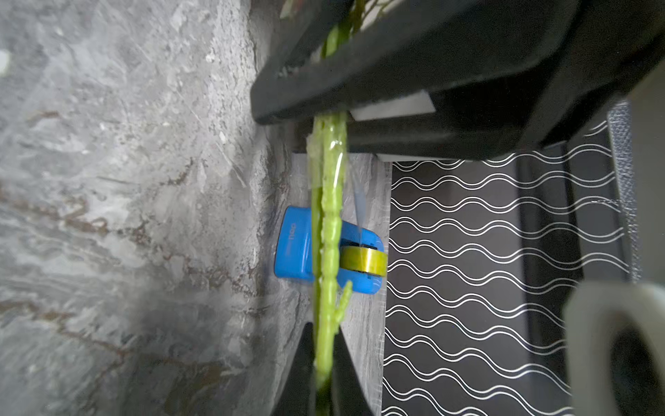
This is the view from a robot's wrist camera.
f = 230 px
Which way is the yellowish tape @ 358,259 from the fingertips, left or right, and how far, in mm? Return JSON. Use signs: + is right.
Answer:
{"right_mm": 30}
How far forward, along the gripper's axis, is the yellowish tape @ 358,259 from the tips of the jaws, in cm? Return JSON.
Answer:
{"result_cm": 9.4}
